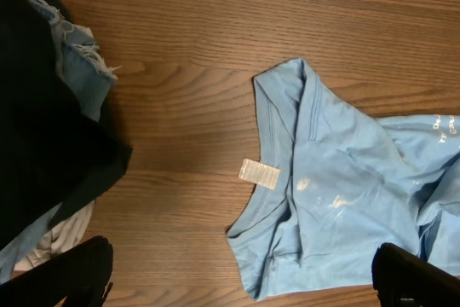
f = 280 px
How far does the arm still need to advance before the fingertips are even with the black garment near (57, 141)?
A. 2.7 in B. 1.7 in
A
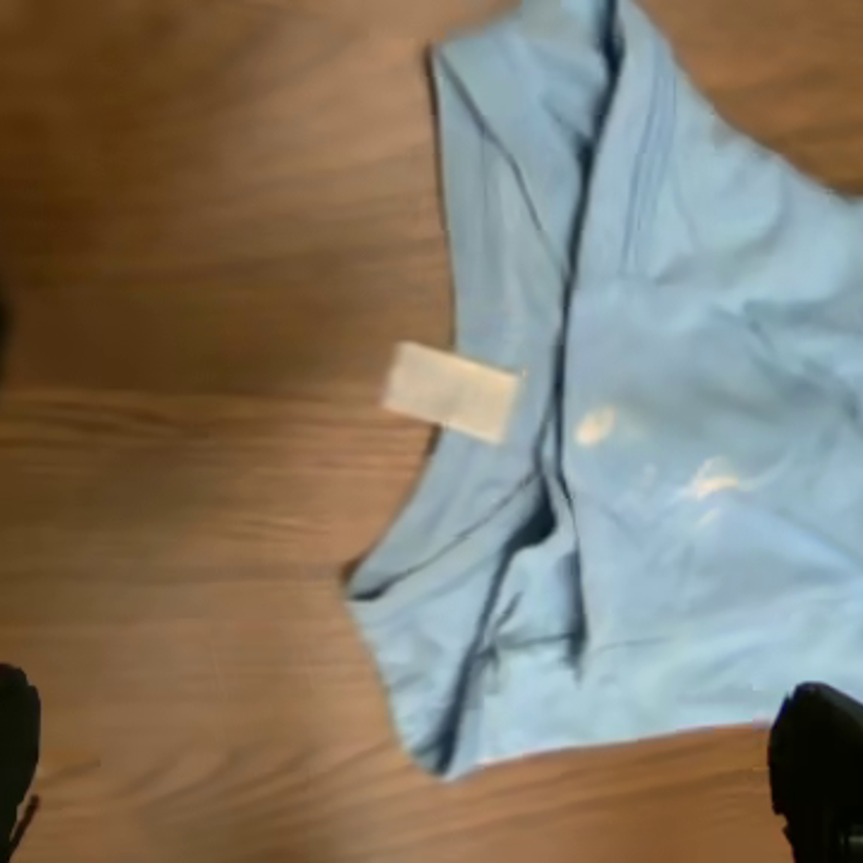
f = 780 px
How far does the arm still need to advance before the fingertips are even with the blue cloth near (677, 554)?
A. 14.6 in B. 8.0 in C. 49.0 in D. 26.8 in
B
